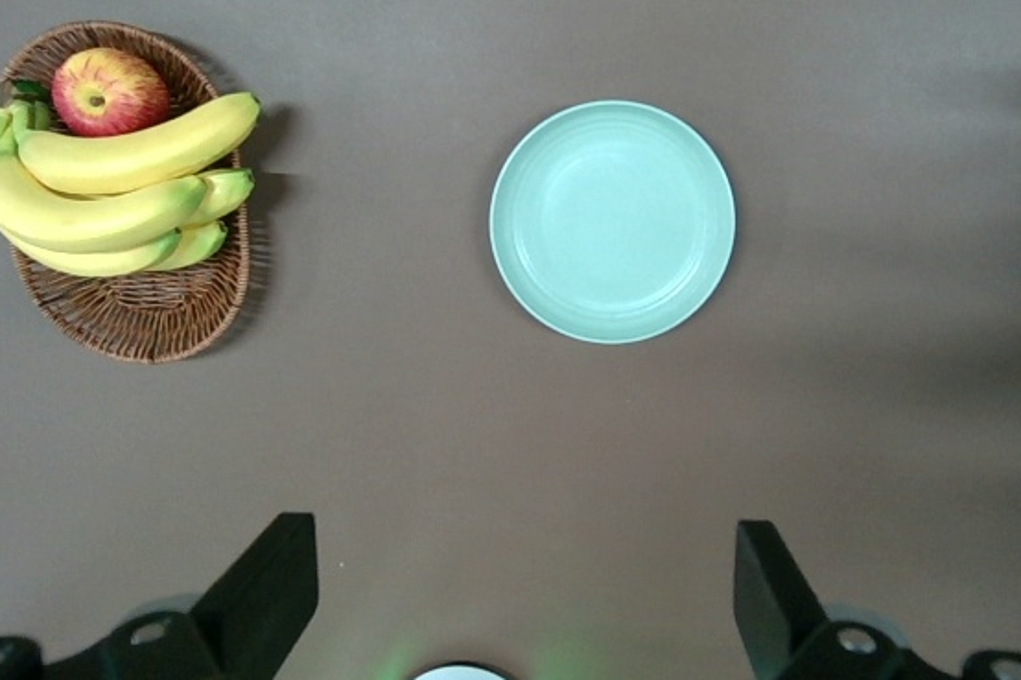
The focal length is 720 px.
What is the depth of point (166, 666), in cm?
9.6
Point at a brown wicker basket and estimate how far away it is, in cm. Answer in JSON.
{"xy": [142, 317], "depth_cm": 62.9}
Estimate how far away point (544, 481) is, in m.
0.662
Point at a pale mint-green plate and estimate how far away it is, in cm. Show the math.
Pixel: (612, 198)
Edge pixels: (491, 222), (734, 222)
Span in pixels = 734 - 491 = 243 px
True span ≈ 19.8 cm
Distance = focal length · true span / span in pixels = 720 · 19.8 / 243 = 58.7 cm
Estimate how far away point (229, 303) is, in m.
0.605
